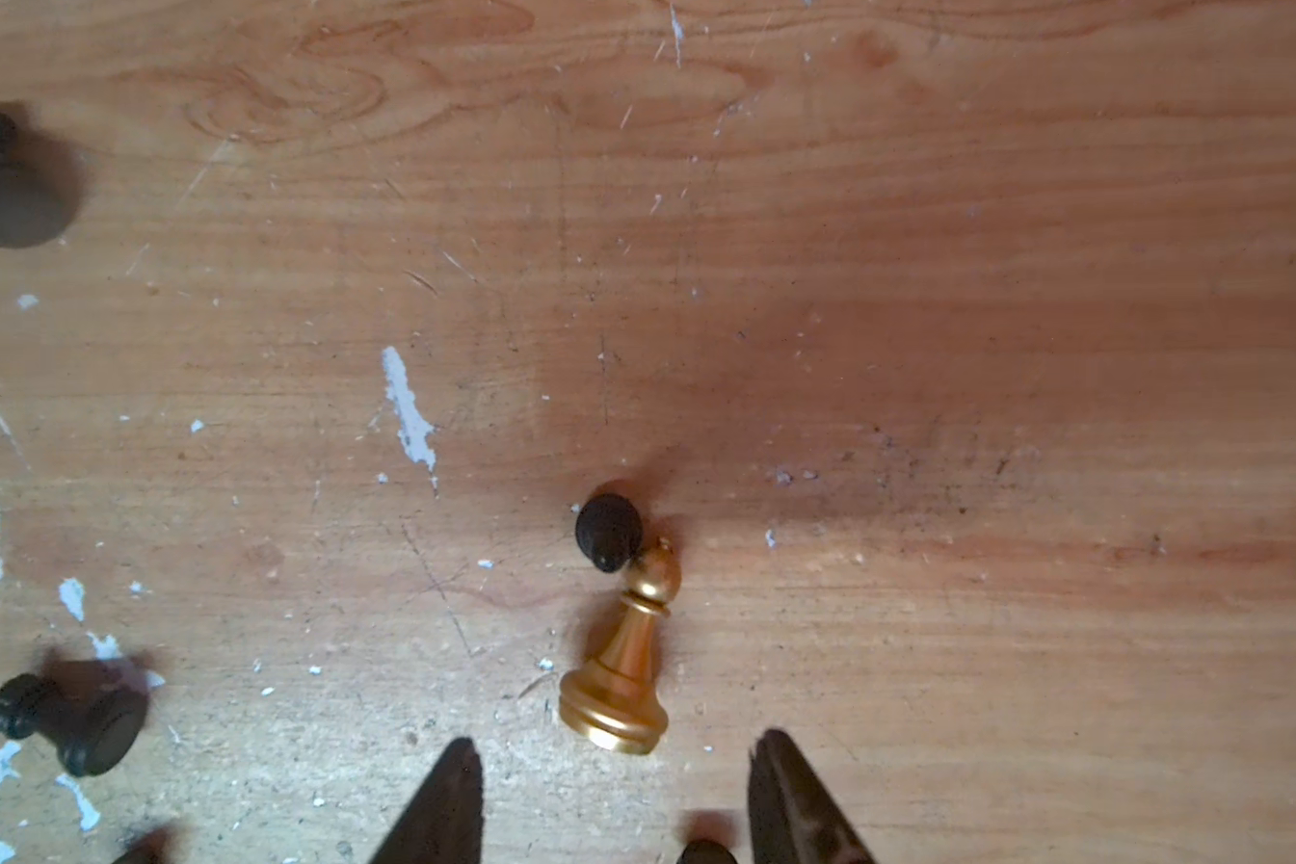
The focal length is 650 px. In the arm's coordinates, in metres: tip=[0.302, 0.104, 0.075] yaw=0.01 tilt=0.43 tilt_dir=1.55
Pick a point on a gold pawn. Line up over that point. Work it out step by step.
Gold pawn: pixel (613, 710)
Going straight down, the gripper lands at: (622, 631)
Error right in the picture ≈ -0.002 m
Error up in the picture ≈ -0.013 m
Picture right, in the arm's axes = (cos(yaw), sin(yaw)) = (cos(0.01), sin(0.01)) = (1.000, 0.010)
Picture up, in the arm's axes = (-sin(yaw), cos(yaw)) = (-0.010, 1.000)
Move = error right × picture right + error up × picture up = -0.002 × (1.000, 0.010) + (-0.013) × (-0.010, 1.000) = (-0.002, -0.013) m
Target = tip + move = (0.302, 0.104) + (-0.002, -0.013) = (0.300, 0.091) m
Distance to move = √((-0.002)² + (-0.013)²) = 0.013 m
Lined up already (within 0.02 m)? 0.013 < 0.02, so yes
